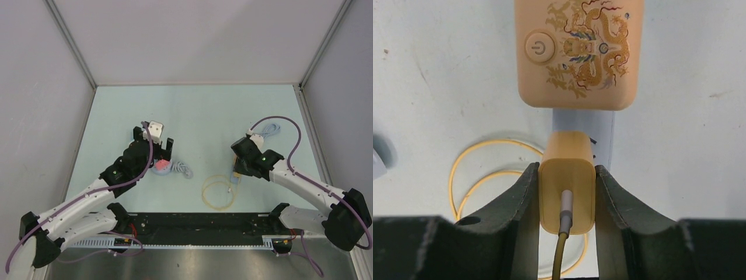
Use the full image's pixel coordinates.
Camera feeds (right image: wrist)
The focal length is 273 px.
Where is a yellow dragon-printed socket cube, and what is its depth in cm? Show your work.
Pixel: (579, 44)
Opposite edges: (516, 44), (639, 44)
Span in pixels = 639 - 516 = 123 px
True span: about 5.5 cm
Distance = focal length * true span / span in pixels = 273 * 5.5 / 123 = 12.2 cm
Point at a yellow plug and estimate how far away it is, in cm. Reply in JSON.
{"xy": [566, 187], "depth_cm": 12.9}
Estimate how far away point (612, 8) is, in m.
0.112
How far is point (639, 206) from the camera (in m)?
0.090
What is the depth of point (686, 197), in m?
0.227
